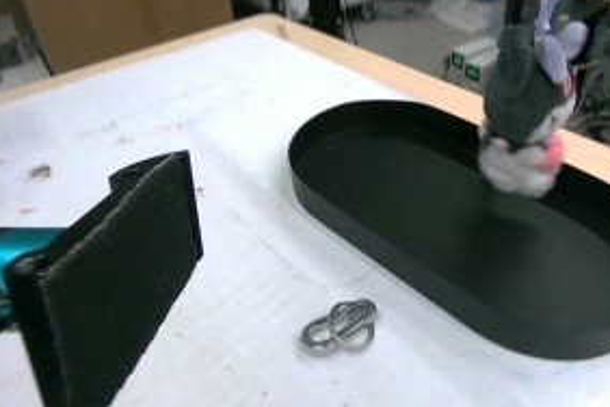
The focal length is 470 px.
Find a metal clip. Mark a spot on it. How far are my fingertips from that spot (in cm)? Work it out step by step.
Where the fingertips would meet: at (406, 176), depth ~ 11.2 cm
Metal clip: at (340, 323), depth ~ 28.4 cm
Ahead = object depth - fingertip depth = 28.4 - 11.2 = 17.2 cm
Right of the fingertips ~ -2.6 cm
Down from the fingertips ~ 9.9 cm
Total distance = sqrt(ahead**2 + right**2 + down**2) = sqrt(17.2**2 + (-2.6)**2 + 9.9**2) = 20.0 cm
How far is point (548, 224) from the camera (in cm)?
35.6
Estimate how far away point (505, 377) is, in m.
0.259
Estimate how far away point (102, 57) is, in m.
1.854
